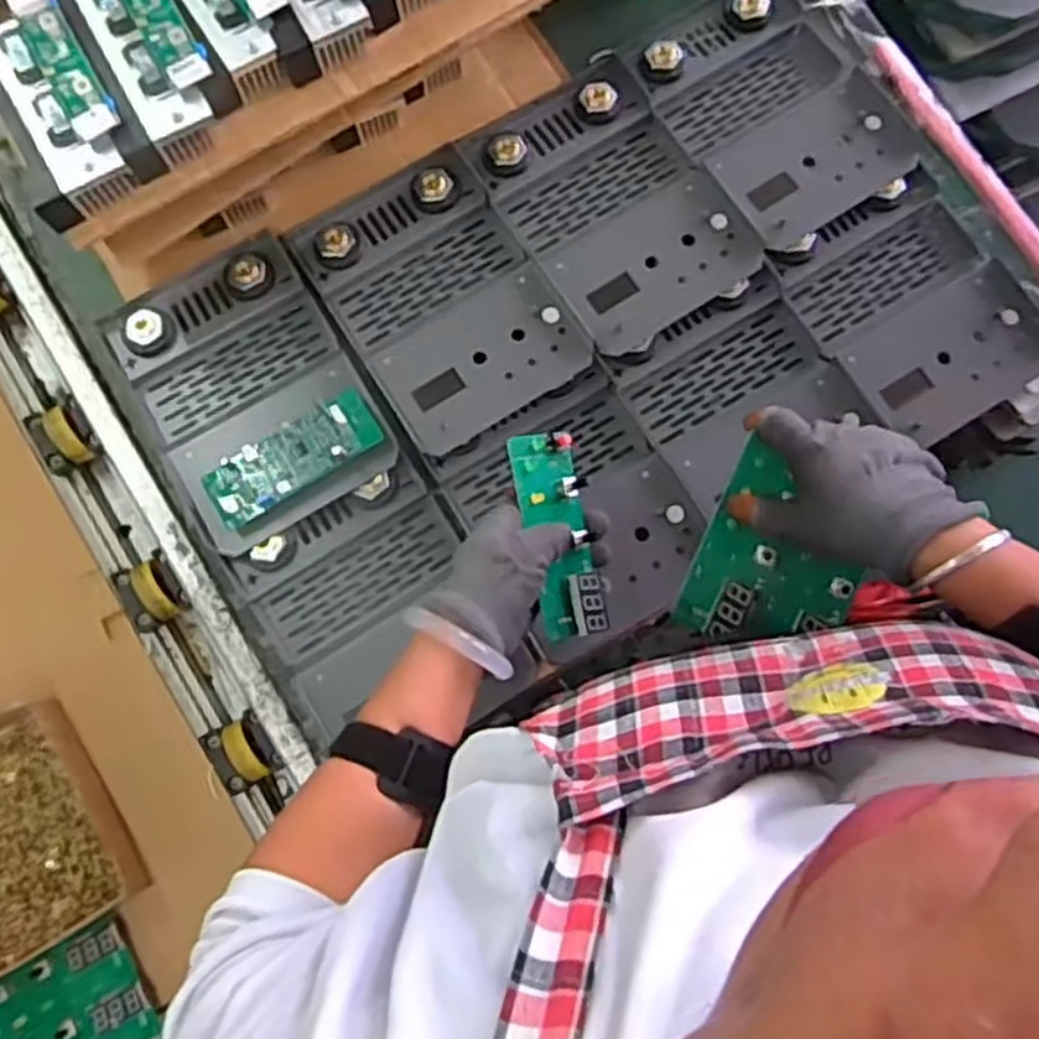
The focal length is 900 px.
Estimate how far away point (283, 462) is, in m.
0.647
